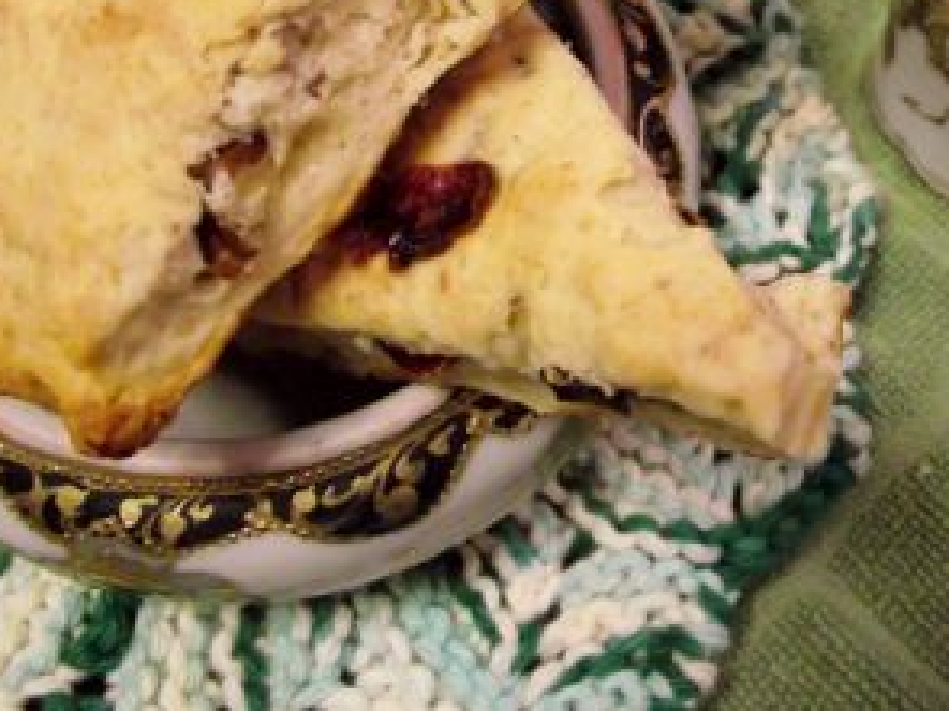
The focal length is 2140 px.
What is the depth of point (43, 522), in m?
0.241
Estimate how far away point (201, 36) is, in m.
0.225
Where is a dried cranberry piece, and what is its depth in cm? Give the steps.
Pixel: (416, 213)
Opposite edges: (329, 249), (497, 178)
Apparent span = sqrt((497 - 329)^2 + (249 - 178)^2) = 182 px
Physical span ≈ 2.0 cm
Depth = focal length * physical span / apparent span = 2140 * 2.0 / 182 = 23.5 cm
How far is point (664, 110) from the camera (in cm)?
26.8
